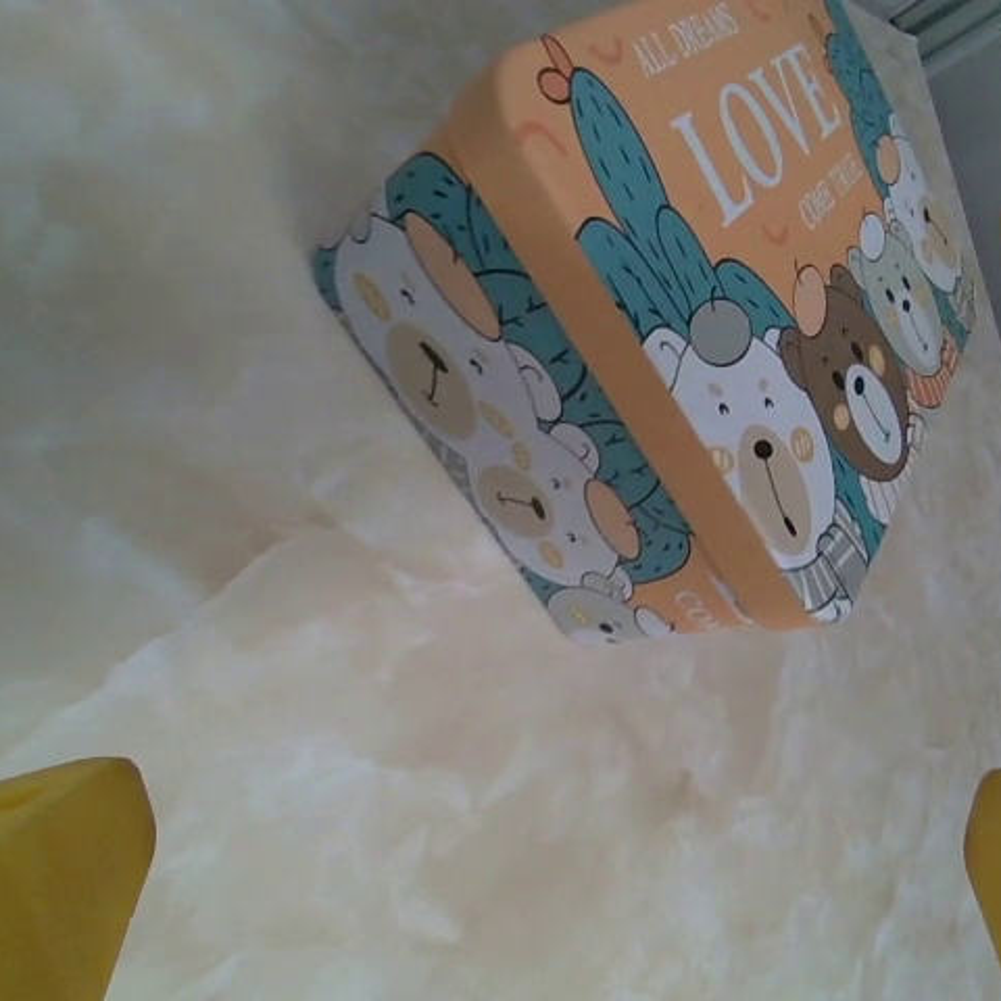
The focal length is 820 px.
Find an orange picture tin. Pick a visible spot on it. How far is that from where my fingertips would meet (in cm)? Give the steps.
Where the fingertips would meet: pixel (558, 806), depth ~ 9.4 cm
Orange picture tin: pixel (660, 293), depth ~ 15.3 cm
Forward = object depth - fingertip depth = 15.3 - 9.4 = 5.9 cm
Right of the fingertips ~ 1.9 cm
Down from the fingertips ~ -7.4 cm
Straight-line distance = sqrt(forward**2 + right**2 + down**2) = sqrt(5.9**2 + 1.9**2 + (-7.4)**2) = 9.7 cm
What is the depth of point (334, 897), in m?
0.162
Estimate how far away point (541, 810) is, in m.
0.199
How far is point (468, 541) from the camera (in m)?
0.203
